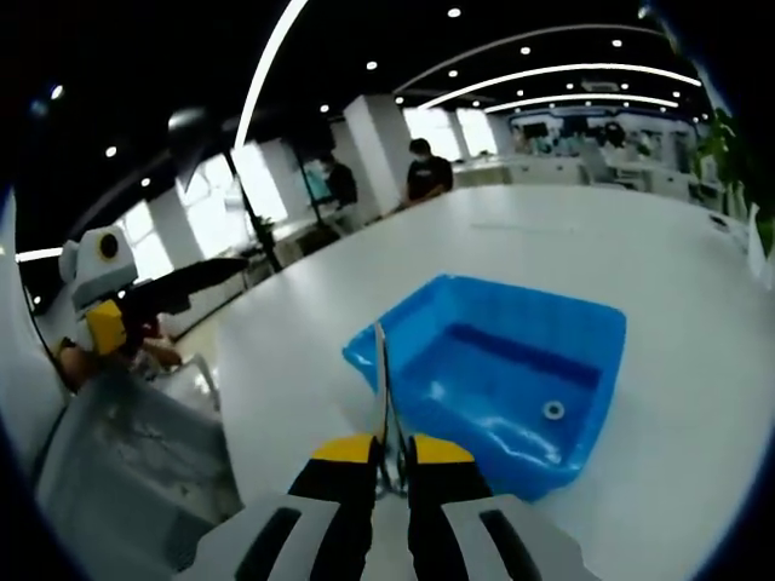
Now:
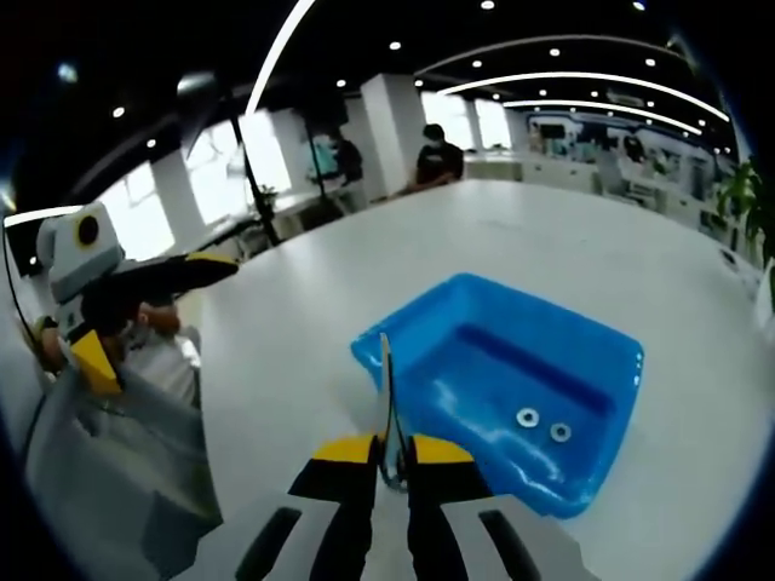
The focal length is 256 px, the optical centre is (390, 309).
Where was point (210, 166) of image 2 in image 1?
[207, 201]
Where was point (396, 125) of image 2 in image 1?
[382, 144]
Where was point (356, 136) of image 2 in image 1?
[346, 158]
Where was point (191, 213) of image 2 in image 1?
[192, 249]
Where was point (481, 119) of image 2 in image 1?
[464, 128]
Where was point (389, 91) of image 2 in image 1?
[371, 112]
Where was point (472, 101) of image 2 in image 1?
[454, 111]
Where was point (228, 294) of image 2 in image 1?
[237, 320]
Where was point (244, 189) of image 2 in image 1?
[243, 221]
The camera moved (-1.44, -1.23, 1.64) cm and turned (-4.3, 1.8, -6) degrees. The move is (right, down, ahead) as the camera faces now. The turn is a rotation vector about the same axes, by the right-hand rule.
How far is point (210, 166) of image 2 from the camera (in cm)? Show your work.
In image 1: (207, 201)
Lens distortion: too large to triangulate
Depth ≈ 263.8 cm
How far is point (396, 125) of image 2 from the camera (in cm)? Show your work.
In image 1: (382, 144)
Lens distortion: too large to triangulate
Depth ≈ 303.1 cm
